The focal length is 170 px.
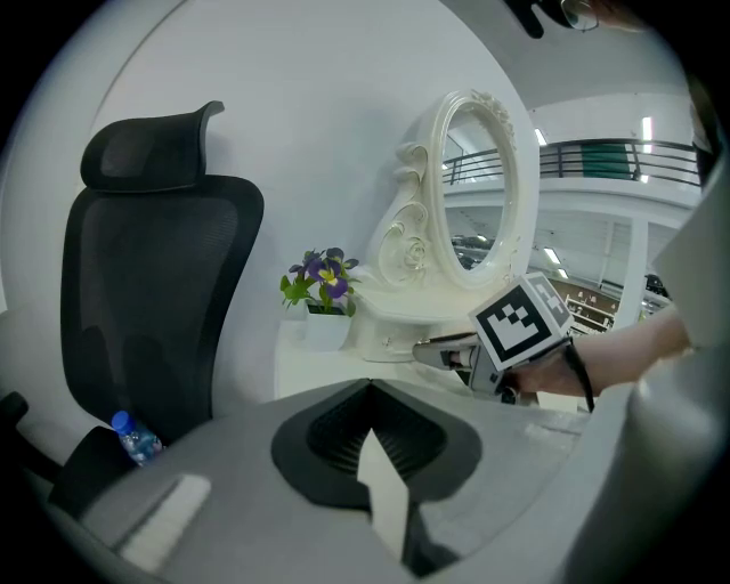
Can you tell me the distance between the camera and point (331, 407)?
0.228 ft

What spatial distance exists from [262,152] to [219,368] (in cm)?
48.4

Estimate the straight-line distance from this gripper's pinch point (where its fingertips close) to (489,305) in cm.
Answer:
12.4

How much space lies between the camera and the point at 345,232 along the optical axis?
37.2 centimetres

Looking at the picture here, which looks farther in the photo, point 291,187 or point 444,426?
point 291,187

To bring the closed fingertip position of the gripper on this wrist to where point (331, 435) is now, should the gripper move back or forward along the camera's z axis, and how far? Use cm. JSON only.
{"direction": "back", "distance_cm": 4.5}

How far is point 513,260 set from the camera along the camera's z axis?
1.936 feet

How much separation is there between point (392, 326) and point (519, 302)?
0.533 ft

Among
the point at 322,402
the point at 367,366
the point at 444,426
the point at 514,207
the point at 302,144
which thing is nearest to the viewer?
the point at 444,426

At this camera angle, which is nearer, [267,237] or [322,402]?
[322,402]

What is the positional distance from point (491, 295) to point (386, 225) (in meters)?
0.518

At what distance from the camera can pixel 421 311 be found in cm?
27.9

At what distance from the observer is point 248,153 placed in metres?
0.249

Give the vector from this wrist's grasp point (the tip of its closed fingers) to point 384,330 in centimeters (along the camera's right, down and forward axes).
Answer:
(1.8, 0.1, 13.7)

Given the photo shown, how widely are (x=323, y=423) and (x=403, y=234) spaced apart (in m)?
0.345

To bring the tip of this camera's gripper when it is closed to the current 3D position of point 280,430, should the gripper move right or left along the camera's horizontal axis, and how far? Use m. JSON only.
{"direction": "left", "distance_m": 0.040}

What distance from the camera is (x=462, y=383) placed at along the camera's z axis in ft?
0.811

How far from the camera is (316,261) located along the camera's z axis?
0.220 m

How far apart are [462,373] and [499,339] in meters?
0.083

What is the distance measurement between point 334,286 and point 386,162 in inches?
13.74

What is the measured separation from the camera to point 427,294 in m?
0.418

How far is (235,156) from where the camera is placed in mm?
241

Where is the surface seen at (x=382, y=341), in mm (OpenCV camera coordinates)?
(23, 73, 253)

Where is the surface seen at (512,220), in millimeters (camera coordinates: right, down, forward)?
(572, -286, 530)

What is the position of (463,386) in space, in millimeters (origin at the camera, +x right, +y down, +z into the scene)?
(158, 153, 242)

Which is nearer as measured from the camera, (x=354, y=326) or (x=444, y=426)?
(x=444, y=426)

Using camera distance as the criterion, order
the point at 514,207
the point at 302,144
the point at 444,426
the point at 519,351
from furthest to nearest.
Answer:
the point at 514,207, the point at 302,144, the point at 519,351, the point at 444,426
